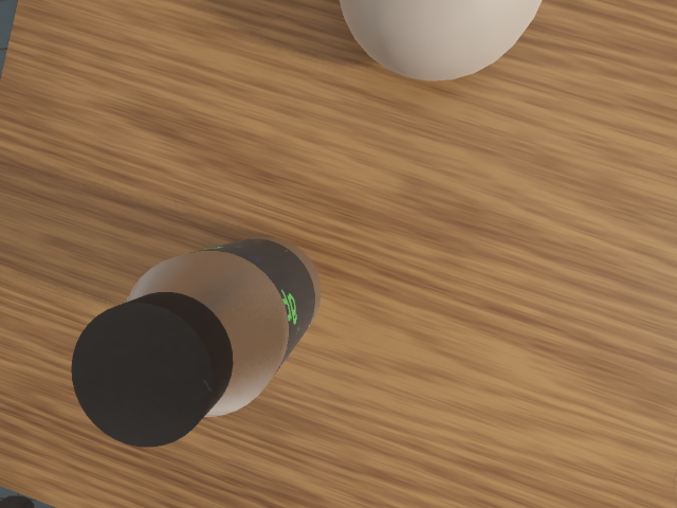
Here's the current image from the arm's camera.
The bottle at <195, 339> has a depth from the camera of 0.105 m.
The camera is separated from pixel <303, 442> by 0.213 m.
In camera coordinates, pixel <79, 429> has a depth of 0.224 m.
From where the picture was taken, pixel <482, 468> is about 0.206 m away.
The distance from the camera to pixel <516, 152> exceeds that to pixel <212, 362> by 0.087 m.
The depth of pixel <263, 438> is 0.215 m.
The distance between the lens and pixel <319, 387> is 0.210 m.
